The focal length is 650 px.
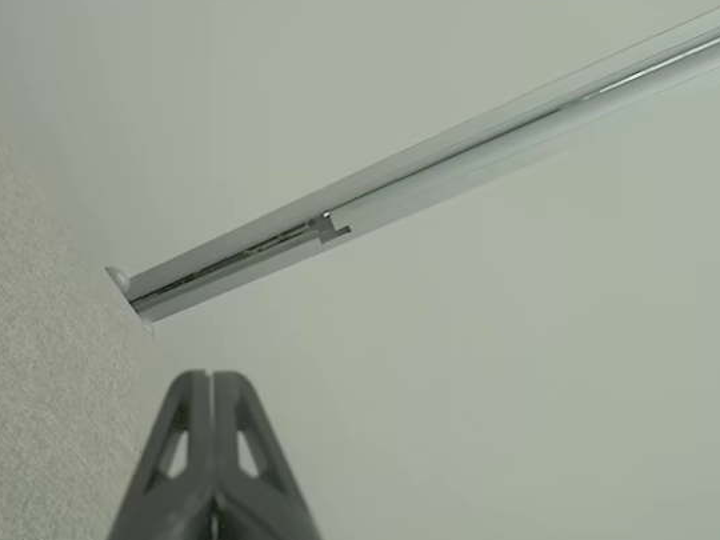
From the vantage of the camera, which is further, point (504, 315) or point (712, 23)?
point (504, 315)

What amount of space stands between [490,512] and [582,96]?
0.588 meters

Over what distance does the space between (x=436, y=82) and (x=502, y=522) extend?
2.135 feet

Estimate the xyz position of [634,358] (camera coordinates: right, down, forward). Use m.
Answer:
(0.342, 0.114, 0.894)

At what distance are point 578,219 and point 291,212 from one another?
0.320 metres

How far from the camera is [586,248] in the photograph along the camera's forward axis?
0.814m

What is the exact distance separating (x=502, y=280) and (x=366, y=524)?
425mm

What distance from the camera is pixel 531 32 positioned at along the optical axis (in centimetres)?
71.1

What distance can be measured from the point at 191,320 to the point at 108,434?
0.476 meters

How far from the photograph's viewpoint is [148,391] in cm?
38.7

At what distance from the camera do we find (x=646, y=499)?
1012 millimetres

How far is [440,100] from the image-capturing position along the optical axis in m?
0.726

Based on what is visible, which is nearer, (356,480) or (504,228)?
(504,228)

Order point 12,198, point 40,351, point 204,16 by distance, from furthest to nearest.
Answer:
point 204,16 → point 12,198 → point 40,351

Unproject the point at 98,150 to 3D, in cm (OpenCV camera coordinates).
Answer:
(-27.9, -13.2, 68.2)

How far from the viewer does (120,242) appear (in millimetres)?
732

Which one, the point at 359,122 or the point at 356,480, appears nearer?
the point at 359,122

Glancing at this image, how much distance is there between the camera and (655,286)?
2.791ft

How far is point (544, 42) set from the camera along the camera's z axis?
0.718 metres

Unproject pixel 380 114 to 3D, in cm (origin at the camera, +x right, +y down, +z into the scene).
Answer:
(1.9, -16.2, 72.1)

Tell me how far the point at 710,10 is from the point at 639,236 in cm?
23.5

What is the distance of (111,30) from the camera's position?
63.3 cm

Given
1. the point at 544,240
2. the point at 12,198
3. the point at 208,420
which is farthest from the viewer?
the point at 544,240
